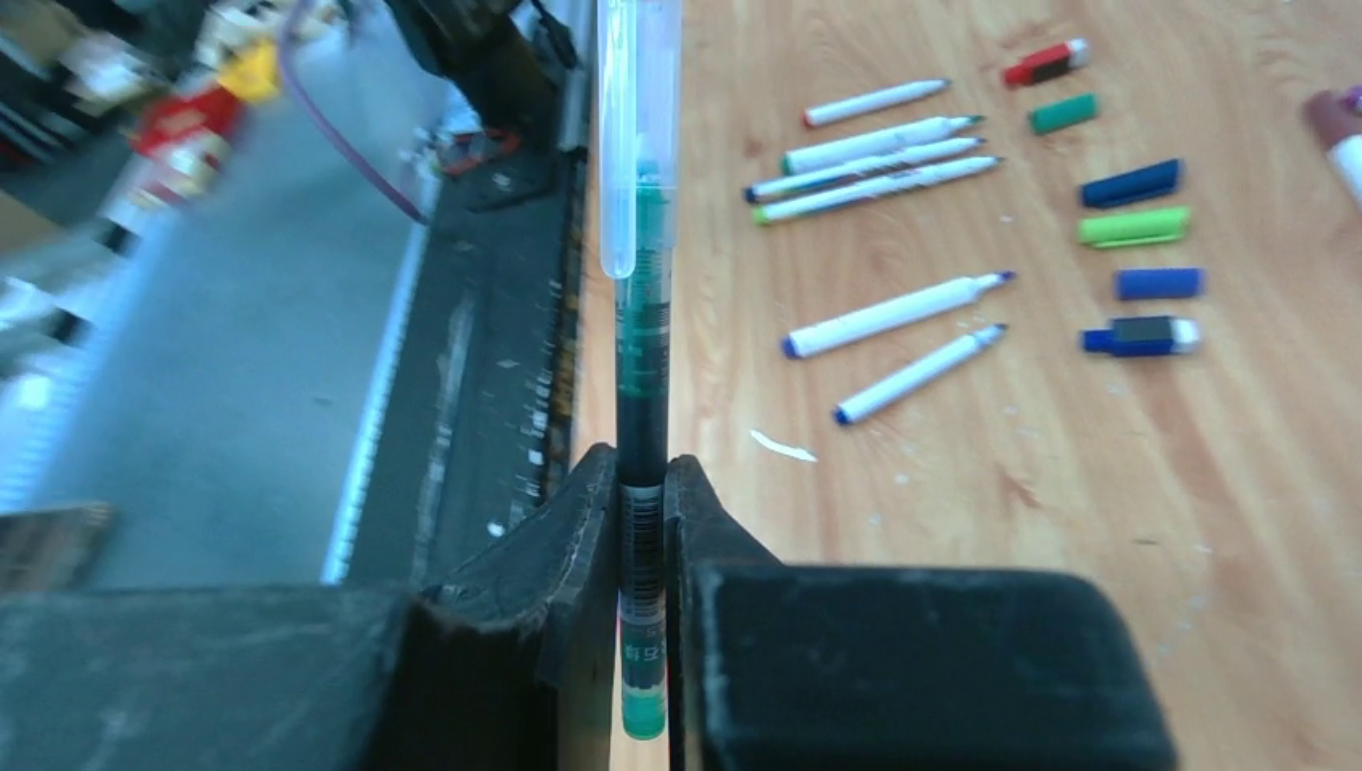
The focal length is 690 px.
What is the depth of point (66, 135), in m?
3.387
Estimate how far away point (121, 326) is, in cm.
61.5
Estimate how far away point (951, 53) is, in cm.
41.4
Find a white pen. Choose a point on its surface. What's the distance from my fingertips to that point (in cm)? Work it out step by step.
Where the fingertips would meet: pixel (646, 465), depth ≈ 14.9 cm
White pen: pixel (967, 346), depth ≈ 31.0 cm
Forward = object depth - fingertip depth = 31.0 - 14.9 = 16.1 cm
Right of the fingertips ≈ 13.9 cm
Down from the fingertips ≈ -3.4 cm
Distance = sqrt(forward^2 + right^2 + down^2) = sqrt(16.1^2 + 13.9^2 + (-3.4)^2) = 21.5 cm
